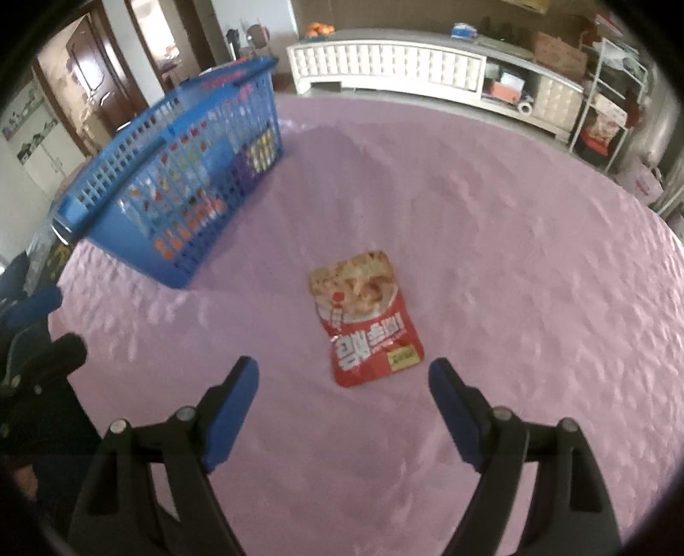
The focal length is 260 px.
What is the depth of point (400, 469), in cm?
13.3
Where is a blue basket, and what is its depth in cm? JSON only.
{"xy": [180, 171], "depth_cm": 15.5}
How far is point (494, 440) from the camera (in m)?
0.059
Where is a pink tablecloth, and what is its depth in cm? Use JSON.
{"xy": [492, 240], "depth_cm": 19.7}
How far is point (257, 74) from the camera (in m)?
0.164
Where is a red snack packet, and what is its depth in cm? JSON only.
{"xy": [366, 319], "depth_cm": 17.8}
